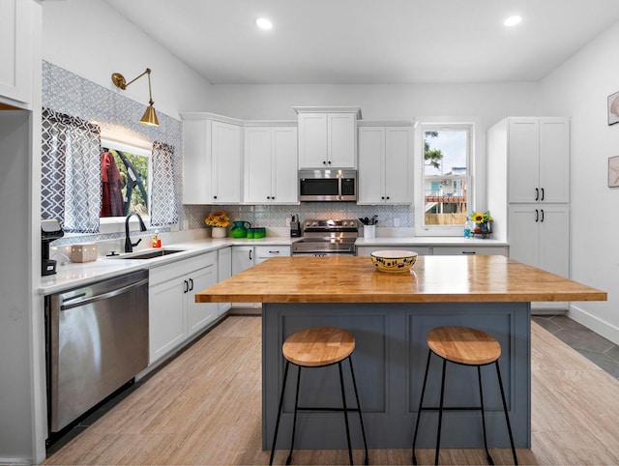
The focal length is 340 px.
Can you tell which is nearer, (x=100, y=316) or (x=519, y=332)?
(x=519, y=332)

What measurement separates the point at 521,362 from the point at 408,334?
0.60 metres

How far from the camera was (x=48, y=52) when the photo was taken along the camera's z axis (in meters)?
2.36

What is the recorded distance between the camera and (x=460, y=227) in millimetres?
4699

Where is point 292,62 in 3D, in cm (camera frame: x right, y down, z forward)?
(-20, -205, 405)

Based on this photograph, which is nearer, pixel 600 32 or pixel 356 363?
pixel 356 363

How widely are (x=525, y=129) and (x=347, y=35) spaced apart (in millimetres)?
2385

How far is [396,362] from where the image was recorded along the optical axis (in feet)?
5.83

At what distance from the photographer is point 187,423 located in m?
2.08

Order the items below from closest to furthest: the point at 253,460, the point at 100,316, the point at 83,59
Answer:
the point at 253,460, the point at 100,316, the point at 83,59

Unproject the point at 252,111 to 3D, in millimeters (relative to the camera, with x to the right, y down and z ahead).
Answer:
(-799, -1714, 4766)

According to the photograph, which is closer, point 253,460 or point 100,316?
point 253,460

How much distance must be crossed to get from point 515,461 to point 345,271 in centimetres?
123

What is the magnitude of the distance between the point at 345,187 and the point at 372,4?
2026 millimetres

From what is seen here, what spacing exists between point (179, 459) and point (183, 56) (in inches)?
157

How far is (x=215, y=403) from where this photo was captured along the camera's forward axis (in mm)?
2299

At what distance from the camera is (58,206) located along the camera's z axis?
2.42 meters

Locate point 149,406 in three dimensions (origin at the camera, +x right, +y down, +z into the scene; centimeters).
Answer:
(-108, 117, 227)

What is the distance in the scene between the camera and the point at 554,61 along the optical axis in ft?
13.1

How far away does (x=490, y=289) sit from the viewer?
1.49 m

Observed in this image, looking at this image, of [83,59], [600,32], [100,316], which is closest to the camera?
[100,316]

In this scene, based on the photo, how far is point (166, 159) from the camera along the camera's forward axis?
3.80 metres

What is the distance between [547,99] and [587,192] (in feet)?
4.80
